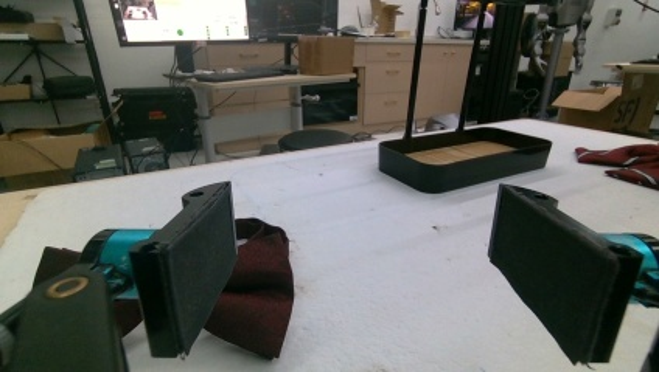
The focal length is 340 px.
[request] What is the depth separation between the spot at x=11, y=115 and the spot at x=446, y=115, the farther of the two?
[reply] about 1.11 m
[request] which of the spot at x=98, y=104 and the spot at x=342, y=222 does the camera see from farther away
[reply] the spot at x=98, y=104
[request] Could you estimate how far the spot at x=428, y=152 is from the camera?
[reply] about 0.43 m
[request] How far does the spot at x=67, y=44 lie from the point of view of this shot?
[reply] about 2.36 m
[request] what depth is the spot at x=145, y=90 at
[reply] about 2.31 m
